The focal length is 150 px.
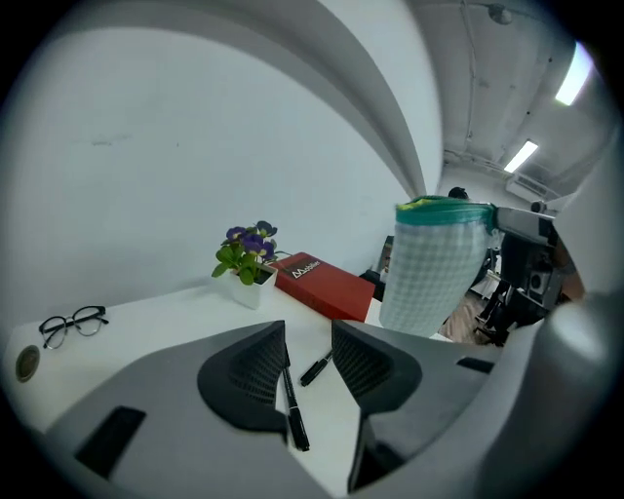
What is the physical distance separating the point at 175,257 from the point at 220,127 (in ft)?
1.091

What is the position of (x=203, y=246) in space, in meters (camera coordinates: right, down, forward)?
(-0.280, -0.010, 0.335)

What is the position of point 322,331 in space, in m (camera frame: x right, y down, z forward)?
(0.021, 0.154, 0.257)

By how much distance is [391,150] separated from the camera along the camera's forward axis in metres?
0.838

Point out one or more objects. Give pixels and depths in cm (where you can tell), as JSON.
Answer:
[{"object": "red book", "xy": [321, 286], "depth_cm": 33.3}, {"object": "black pen", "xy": [292, 410]}, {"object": "pencil pouch", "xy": [433, 269]}, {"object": "small potted flower", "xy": [248, 262], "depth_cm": 22.0}]

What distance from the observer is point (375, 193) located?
888 mm

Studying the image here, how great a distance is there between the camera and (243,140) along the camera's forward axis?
0.299 m

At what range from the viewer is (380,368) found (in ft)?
0.163

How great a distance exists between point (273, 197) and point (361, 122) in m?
0.573

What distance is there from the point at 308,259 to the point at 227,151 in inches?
14.34

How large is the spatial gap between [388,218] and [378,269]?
64.8 centimetres

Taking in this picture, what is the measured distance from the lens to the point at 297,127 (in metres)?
0.376

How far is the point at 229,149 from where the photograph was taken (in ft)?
0.944

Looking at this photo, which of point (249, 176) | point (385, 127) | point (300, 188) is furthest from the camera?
point (385, 127)

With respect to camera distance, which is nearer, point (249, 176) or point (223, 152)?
point (223, 152)

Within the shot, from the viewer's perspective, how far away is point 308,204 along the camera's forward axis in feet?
1.756

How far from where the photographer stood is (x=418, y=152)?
79.0 centimetres

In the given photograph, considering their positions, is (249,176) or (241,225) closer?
(249,176)
